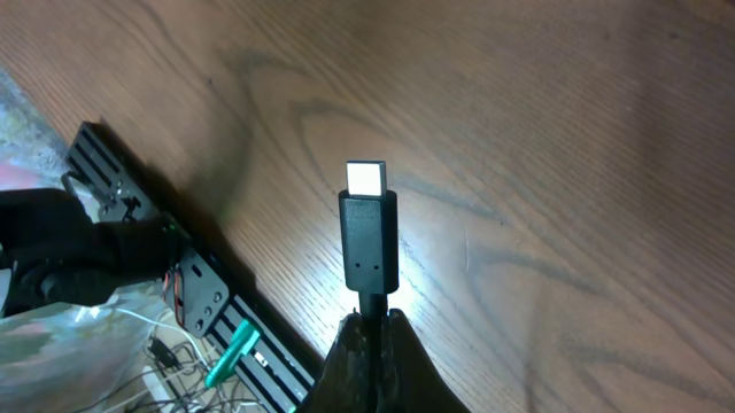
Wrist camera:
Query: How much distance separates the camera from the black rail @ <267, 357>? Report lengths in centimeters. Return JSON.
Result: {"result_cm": 35}
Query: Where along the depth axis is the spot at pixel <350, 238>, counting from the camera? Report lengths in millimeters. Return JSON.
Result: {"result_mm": 91}
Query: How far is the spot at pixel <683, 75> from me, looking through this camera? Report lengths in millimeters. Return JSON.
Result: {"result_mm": 244}
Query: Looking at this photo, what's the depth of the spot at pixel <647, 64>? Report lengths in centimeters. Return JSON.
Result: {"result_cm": 25}
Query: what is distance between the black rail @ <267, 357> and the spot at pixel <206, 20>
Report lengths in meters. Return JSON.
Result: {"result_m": 0.36}
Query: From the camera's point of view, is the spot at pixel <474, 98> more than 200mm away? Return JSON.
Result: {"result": true}
